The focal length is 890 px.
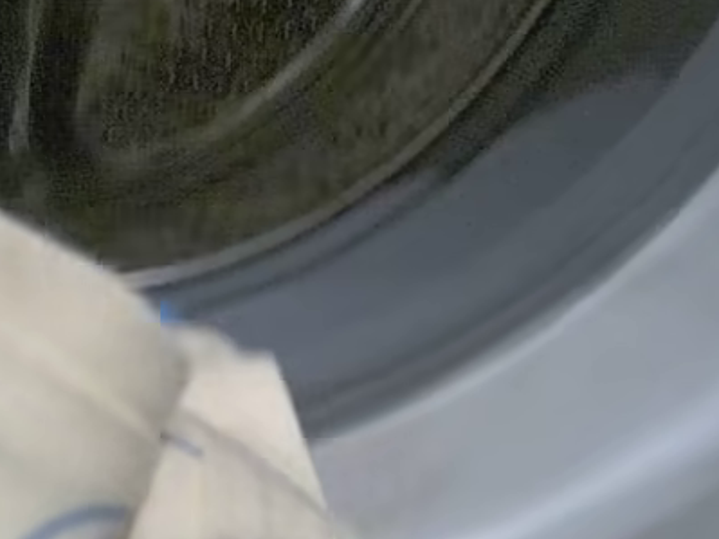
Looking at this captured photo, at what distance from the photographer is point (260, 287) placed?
0.27 meters

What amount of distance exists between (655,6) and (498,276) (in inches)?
2.79

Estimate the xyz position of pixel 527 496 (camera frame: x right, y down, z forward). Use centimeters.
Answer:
(4.9, 6.9, 28.3)

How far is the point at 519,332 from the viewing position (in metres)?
0.25

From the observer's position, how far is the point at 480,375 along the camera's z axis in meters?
0.26

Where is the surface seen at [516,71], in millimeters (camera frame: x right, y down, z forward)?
(41, -54, 272)

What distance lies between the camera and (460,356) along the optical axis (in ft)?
0.82

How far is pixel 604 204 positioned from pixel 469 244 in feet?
0.10

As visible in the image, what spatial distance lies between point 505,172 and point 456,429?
0.07m

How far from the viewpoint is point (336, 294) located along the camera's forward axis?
25.4 centimetres

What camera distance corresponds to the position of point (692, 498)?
0.28m

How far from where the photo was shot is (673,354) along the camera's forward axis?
10.66 inches

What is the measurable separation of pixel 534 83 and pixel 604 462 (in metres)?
0.11

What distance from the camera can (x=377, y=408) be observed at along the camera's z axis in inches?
9.92

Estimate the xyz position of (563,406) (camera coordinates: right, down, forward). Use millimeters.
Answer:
(55, 39, 270)

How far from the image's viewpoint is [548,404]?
26.9 cm
